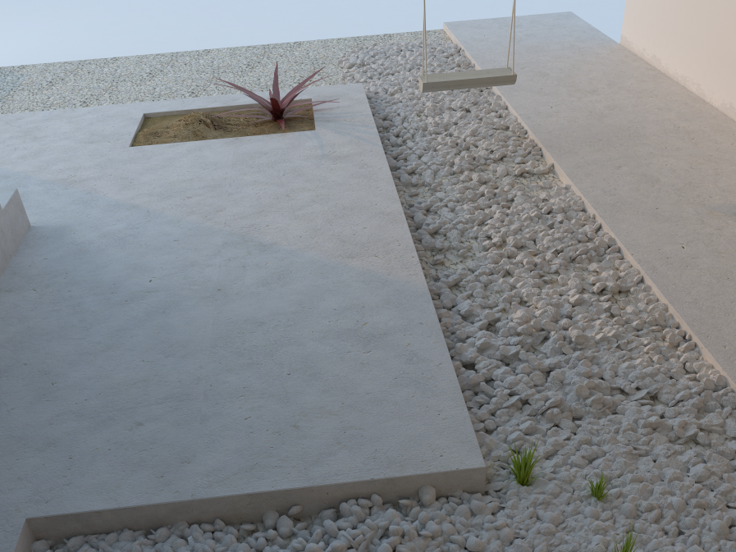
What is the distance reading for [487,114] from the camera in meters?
4.43

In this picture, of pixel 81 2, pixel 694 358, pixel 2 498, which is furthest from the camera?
pixel 81 2

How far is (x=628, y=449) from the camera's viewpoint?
1.99 metres

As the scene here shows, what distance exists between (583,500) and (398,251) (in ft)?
4.24

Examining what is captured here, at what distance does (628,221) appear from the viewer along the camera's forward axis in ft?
10.2

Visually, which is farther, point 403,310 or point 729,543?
point 403,310

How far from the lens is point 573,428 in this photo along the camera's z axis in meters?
2.10

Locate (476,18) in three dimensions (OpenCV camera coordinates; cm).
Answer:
(133, -314, 919)

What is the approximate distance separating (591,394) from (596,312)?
1.57 ft

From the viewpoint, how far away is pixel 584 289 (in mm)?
2771

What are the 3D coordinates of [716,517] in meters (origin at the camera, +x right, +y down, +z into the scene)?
(0.88, 0.61, 1.79)

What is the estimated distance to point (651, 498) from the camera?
73.0 inches

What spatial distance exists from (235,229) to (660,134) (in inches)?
90.6

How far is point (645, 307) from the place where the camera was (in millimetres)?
2606

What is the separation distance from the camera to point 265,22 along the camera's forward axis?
9.65m

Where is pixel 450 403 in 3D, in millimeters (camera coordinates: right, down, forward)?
(241, 373, 2088)

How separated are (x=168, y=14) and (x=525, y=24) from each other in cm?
620

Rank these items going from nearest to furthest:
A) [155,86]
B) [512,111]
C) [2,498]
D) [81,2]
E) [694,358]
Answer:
[2,498] → [694,358] → [512,111] → [155,86] → [81,2]

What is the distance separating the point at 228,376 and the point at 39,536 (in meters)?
0.69

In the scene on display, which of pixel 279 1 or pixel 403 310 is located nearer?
pixel 403 310

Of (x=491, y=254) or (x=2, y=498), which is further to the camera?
(x=491, y=254)

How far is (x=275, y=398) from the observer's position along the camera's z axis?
2.15 metres

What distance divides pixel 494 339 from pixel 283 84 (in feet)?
10.8
